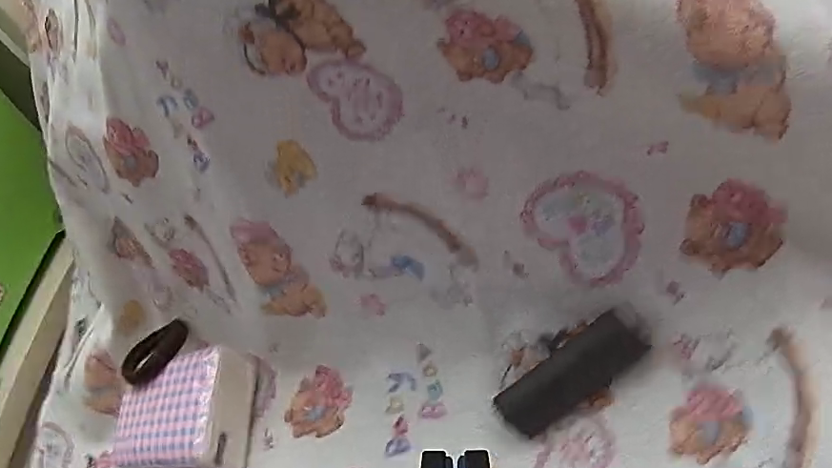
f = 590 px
Point to a tissue pack. Write "N/A" for anything that's not in the picture. (182,423)
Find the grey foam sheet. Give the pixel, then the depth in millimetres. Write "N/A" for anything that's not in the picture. N/A
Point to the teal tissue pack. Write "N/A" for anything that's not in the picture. N/A
